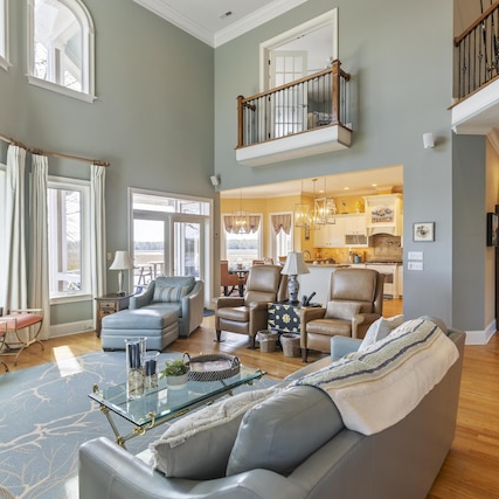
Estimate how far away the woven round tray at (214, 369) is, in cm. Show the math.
Edge pixels: (189, 369), (241, 365)
Physical size: about 38.0 cm
Size in pixels = sqrt((241 - 189)^2 + (369 - 365)^2) = 52 px
Focal length: about 350 px
Depth = focal length * physical size / size in pixels = 350 * 38.0 / 52 = 255.8 cm
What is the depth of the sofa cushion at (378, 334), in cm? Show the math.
Edge pixels: (358, 350), (402, 314)
Physical size: about 36.1 cm
Size in pixels = sqrt((402 - 358)^2 + (350 - 314)^2) = 57 px
Depth = focal length * physical size / size in pixels = 350 * 36.1 / 57 = 221.7 cm
